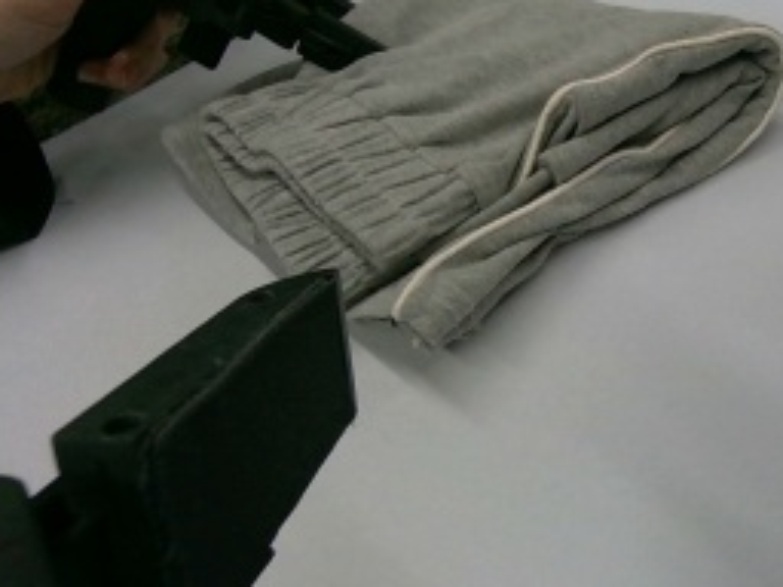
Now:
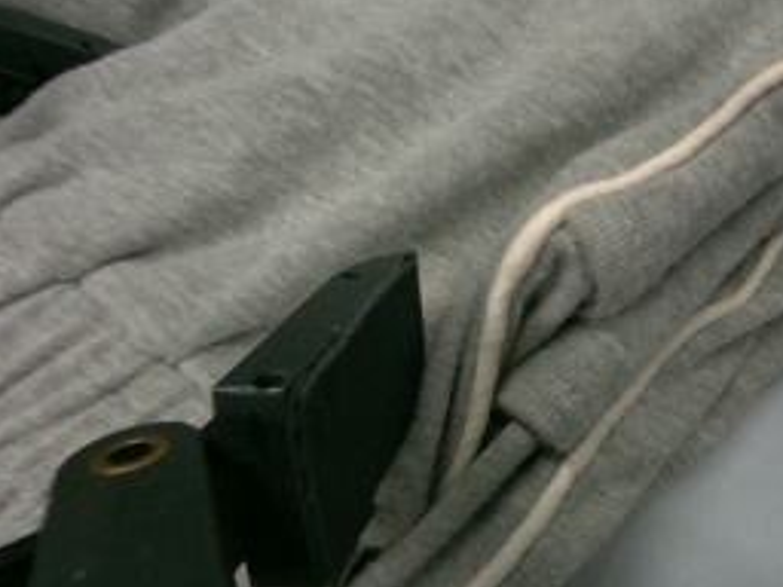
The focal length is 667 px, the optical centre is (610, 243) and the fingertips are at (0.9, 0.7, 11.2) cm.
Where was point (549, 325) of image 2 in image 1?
[561, 134]
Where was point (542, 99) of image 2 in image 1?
[578, 69]
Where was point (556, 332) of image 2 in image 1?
[564, 138]
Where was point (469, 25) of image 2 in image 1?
[554, 46]
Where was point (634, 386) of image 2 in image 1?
[593, 167]
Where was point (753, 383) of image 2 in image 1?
[650, 193]
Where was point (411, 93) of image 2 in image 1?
[525, 68]
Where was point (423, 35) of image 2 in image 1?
[534, 48]
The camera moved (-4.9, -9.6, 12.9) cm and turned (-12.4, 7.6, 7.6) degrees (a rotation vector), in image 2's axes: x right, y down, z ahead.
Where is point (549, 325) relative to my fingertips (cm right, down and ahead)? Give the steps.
Same point in image 1: (561, 134)
Lens distortion: small
Without the rotation = (561, 134) rotated by (12.4, -7.6, -7.6) degrees = (439, -12)
Disparity in y = -12 - 325 = -337 px
Pixels from centre = -12 - 243 = -255 px
Depth = (focal length × move down - pixels from centre × move ahead) / disparity = (667 × (-9.6) - (-255) × 12.9) / (-337) = (-6403.2 - (-3289.5)) / (-337) = -3113.7 / (-337) = 9.2 cm
Right of the camera = (x - centre x) × depth / focal length = (549 - 610) × 9.2 / 667 = -0.8 cm
Down from the camera = (y - centre y) × depth / focal length = (325 - 243) × 9.2 / 667 = 1.1 cm
Offset = (right, down, depth) - fingertips = (-0.8, 1.1, 9.2) - (0.9, 0.7, 11.2) = (-1.7, 0.4, -2.0) cm
Is that point where the fingertips would close? yes
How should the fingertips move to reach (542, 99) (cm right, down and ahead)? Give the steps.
Same point in image 1: (578, 69)
Lens distortion: small
Without the rotation = (578, 69) rotated by (12.4, -7.6, -7.6) degrees = (446, -89)
Disparity in y = -89 - 99 = -188 px
Pixels from centre = -89 - 243 = -332 px
Depth = (focal length × move down - pixels from centre × move ahead) / disparity = (667 × (-9.6) - (-332) × 12.9) / (-188) = (-6403.2 - (-4282.8)) / (-188) = -2120.4 / (-188) = 11.3 cm
Right of the camera = (x - centre x) × depth / focal length = (542 - 610) × 11.3 / 667 = -1.2 cm
Down from the camera = (y - centre y) × depth / focal length = (99 - 243) × 11.3 / 667 = -2.4 cm
Offset = (right, down, depth) - fingertips = (-1.2, -2.4, 11.3) - (0.9, 0.7, 11.2) = (-2.1, -3.1, 0.1) cm
Is that point where the fingertips would close? no
